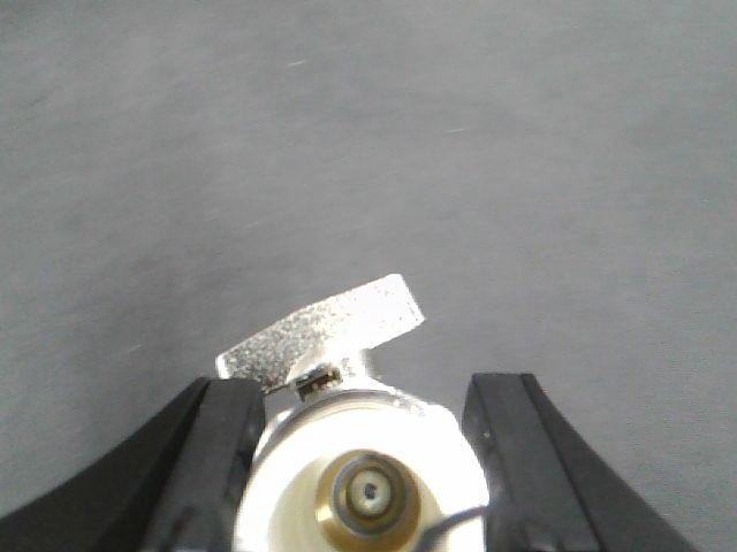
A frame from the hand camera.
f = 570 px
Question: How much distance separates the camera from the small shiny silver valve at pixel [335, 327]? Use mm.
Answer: 152 mm

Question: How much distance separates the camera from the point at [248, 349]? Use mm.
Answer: 157 mm

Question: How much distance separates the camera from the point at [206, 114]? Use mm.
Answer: 537 mm

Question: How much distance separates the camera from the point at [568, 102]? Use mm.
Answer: 535 mm

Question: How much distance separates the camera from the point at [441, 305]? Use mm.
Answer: 455 mm

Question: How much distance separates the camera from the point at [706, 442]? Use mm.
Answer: 409 mm

